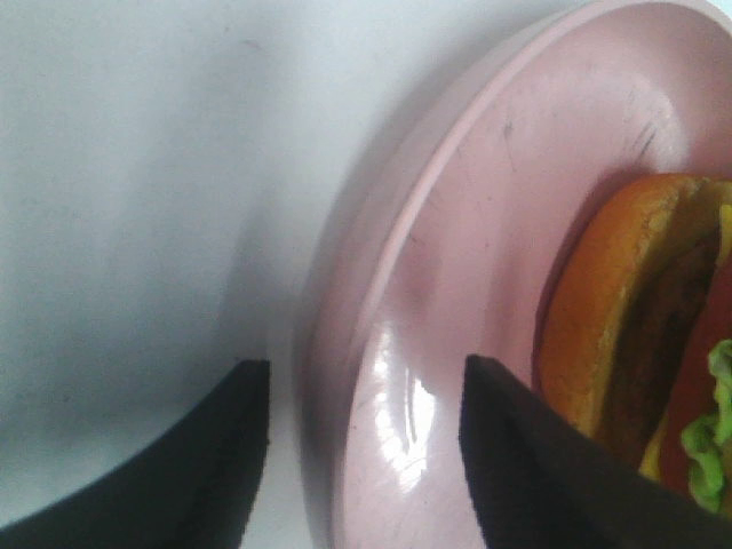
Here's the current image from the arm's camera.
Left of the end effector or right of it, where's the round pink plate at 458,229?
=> Right, judging by the image.
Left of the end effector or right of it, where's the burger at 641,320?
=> Right, judging by the image.
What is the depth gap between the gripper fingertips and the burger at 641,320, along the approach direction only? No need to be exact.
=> 4 cm more.
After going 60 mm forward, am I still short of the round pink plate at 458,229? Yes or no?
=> No
